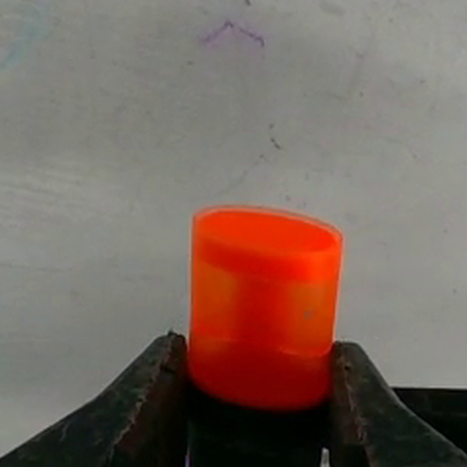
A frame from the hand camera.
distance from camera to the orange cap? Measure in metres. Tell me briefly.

The estimated depth of the orange cap from the camera is 0.124 meters.

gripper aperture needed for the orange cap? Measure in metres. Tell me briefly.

The real-world width of the orange cap is close to 0.025 meters.

